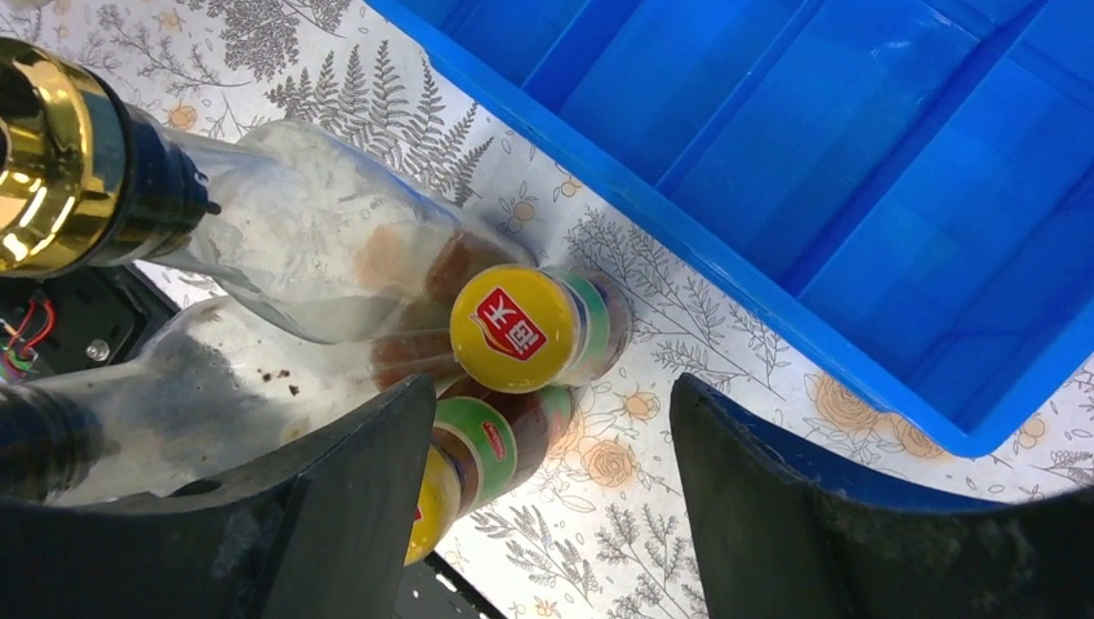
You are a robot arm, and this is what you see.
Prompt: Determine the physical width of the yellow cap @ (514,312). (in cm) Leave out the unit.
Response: 3.3

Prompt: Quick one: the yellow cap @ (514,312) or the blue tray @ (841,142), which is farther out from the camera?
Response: blue tray

